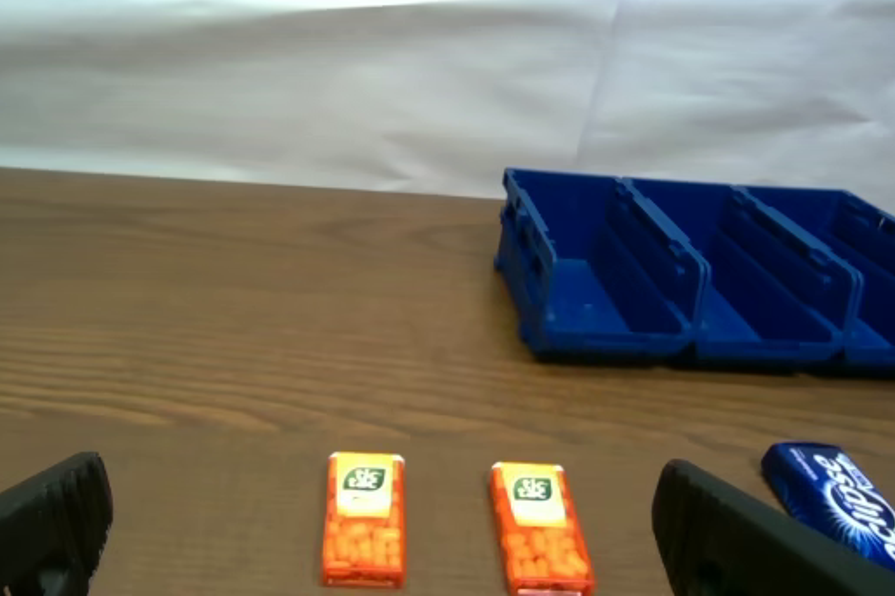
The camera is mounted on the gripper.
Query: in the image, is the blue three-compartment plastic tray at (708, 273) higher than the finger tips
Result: Yes.
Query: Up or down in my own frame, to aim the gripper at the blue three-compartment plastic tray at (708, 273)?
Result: Go down.
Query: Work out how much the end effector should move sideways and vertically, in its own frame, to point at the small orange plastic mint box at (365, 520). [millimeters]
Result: You'd move 9mm left and 138mm down.
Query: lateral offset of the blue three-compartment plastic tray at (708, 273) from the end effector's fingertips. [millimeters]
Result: Probably 194mm right.
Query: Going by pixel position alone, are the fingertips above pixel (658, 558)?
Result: Yes.
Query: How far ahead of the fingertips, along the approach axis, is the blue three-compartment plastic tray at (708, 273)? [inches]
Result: About 10.1in.
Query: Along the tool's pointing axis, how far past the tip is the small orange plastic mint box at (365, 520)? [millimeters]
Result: Around 112mm forward.
